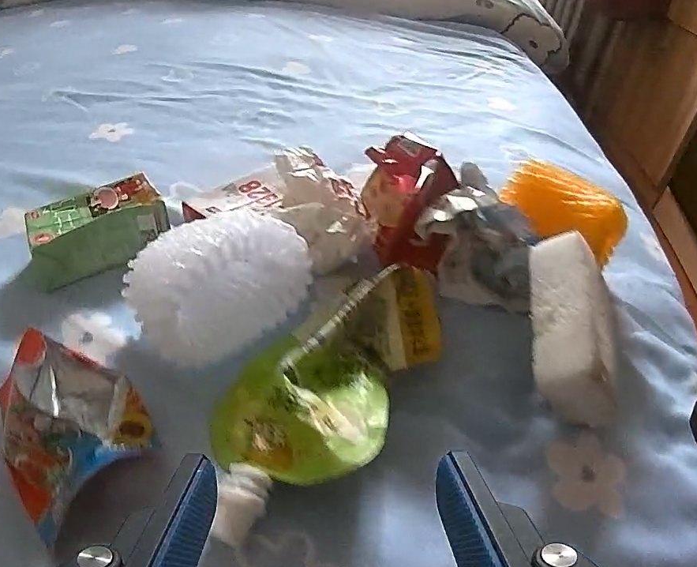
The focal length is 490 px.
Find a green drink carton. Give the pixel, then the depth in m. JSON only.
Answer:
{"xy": [94, 228], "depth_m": 0.246}

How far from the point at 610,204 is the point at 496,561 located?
22.6 cm

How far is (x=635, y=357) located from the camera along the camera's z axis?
10.12 inches

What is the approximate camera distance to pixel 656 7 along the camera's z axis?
1.39 metres

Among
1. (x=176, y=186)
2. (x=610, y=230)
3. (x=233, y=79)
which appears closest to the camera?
(x=610, y=230)

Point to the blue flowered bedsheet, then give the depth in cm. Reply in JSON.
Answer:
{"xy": [160, 59], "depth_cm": 54.6}

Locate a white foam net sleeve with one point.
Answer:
(216, 291)

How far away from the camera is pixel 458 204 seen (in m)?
0.24

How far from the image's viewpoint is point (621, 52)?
5.894ft

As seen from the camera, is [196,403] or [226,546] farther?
[196,403]

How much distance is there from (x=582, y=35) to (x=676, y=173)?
84.6 cm

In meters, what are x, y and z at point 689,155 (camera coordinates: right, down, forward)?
(1.155, -0.470, 1.342)

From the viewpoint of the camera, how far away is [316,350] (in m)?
0.19

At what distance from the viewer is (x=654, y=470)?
0.20m

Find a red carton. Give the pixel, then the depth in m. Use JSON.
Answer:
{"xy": [410, 192], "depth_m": 0.243}

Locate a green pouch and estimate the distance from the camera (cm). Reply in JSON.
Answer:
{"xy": [304, 410], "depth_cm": 16.8}

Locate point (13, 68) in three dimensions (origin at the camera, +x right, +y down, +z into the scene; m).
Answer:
(-0.464, -0.323, 0.528)

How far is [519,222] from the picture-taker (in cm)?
23.8

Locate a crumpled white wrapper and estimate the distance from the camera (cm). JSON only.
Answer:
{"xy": [319, 200], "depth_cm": 25.0}

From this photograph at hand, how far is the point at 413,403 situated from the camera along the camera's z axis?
0.711 ft

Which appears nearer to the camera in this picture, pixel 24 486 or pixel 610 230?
pixel 24 486

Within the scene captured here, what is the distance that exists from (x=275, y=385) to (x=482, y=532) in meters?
0.11

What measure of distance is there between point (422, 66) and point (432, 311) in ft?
1.64
